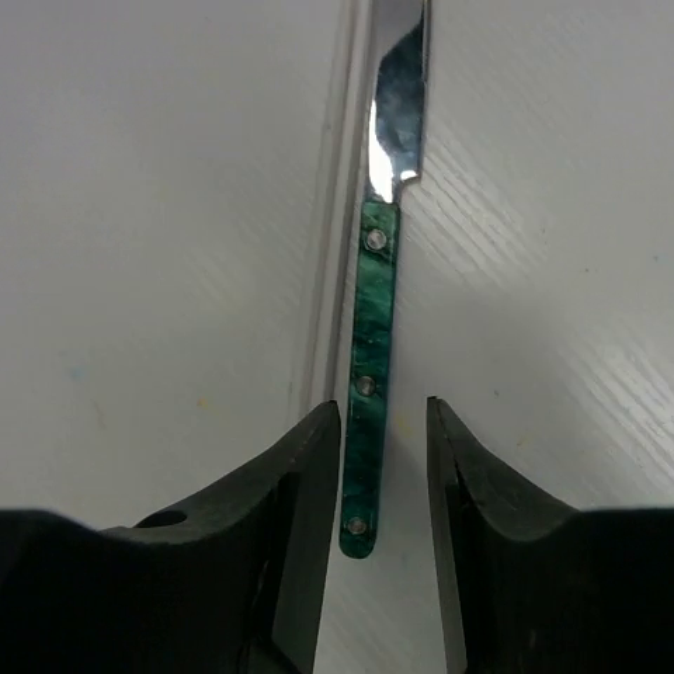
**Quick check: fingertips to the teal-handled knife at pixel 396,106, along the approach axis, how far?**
8.9 cm.

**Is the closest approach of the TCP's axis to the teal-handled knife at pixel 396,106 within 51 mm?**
Yep.

